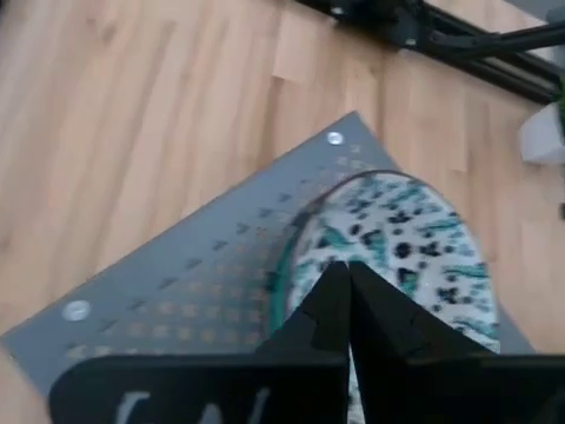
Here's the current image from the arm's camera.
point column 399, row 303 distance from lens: 3 inches
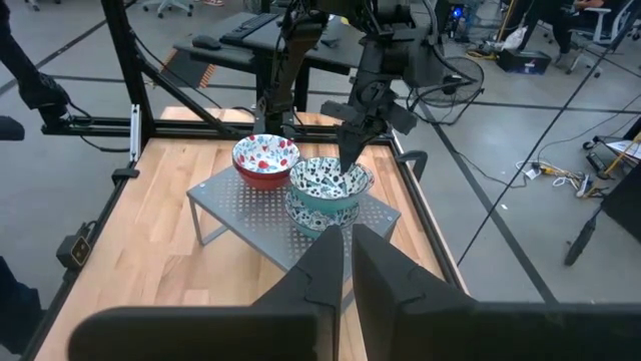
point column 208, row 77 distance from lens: 117 inches
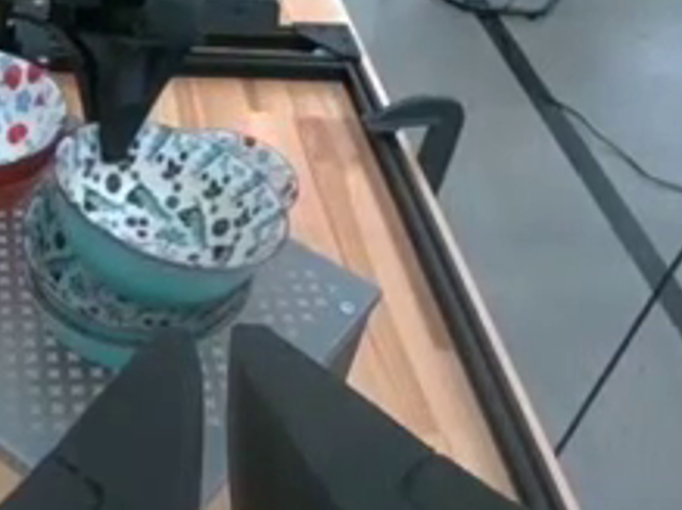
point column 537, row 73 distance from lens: 110 inches
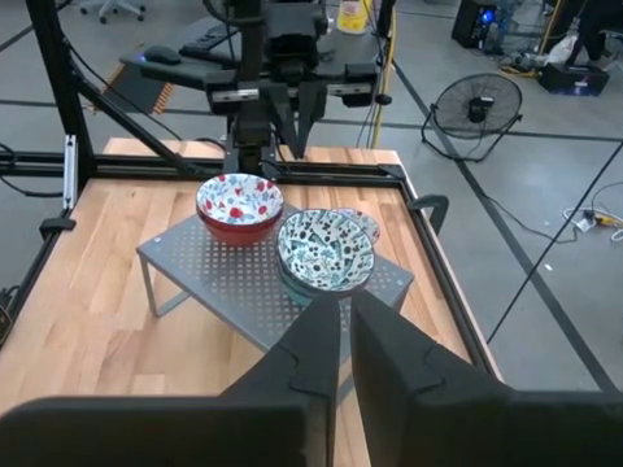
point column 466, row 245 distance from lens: 86 inches
